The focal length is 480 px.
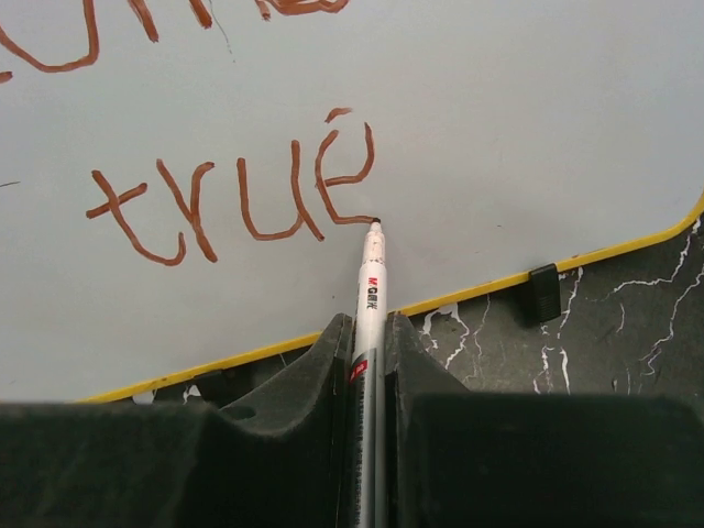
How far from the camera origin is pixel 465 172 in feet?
0.62

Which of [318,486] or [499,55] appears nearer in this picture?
[318,486]

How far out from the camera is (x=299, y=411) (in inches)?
2.90

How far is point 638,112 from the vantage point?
0.18m

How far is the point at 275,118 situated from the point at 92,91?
0.183 feet

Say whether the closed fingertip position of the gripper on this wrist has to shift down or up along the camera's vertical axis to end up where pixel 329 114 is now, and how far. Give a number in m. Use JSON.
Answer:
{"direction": "up", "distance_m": 0.071}

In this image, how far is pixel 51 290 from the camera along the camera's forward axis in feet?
0.63

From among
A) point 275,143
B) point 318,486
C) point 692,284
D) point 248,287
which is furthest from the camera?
point 692,284

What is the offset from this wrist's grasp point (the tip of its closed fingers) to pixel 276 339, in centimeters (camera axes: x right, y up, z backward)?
(-4.0, -1.6, -7.5)

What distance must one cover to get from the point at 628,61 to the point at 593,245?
8.3cm

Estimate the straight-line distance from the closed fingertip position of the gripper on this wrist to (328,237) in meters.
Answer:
0.06

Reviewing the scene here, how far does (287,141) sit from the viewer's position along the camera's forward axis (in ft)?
0.57

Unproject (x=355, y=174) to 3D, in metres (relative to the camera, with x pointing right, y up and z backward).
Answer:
(0.002, 0.034, -0.183)

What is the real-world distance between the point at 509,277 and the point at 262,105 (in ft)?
0.43

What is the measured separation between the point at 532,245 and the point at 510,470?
19.8 centimetres

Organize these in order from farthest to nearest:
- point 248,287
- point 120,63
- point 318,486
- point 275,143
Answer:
point 248,287 > point 275,143 > point 120,63 > point 318,486

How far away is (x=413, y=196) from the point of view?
19.1 centimetres

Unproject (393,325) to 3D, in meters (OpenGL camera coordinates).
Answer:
(0.012, -0.017, -0.130)

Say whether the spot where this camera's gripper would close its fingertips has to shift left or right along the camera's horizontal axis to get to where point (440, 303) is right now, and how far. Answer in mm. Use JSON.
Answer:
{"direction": "right", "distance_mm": 37}

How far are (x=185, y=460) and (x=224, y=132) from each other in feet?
0.49

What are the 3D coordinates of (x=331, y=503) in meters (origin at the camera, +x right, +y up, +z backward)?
(-0.003, -0.042, -0.085)

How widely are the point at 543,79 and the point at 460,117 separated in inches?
1.32

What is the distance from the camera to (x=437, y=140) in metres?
0.18

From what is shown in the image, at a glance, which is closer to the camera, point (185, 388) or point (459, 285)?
point (459, 285)

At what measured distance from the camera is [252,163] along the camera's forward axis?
0.577 ft

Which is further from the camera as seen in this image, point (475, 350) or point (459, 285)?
point (475, 350)

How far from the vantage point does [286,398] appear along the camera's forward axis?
0.08 metres
